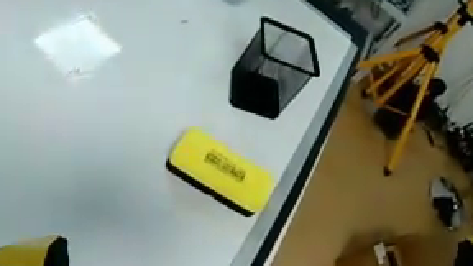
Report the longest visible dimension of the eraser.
11.5 cm

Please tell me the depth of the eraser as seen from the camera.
34.9 cm

